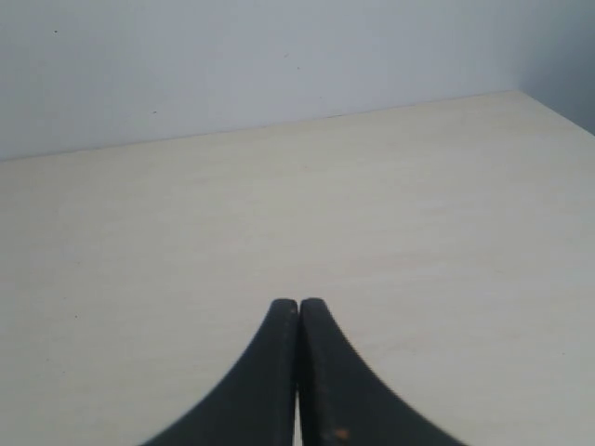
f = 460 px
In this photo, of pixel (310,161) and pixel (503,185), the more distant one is pixel (310,161).
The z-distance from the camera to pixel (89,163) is 0.590 meters.
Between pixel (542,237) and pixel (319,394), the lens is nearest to pixel (319,394).
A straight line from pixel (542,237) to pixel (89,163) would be 0.519 meters long.
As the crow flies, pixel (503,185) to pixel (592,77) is 0.323 meters.
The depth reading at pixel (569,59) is 0.628 meters.
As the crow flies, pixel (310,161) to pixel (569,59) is 0.393 meters.
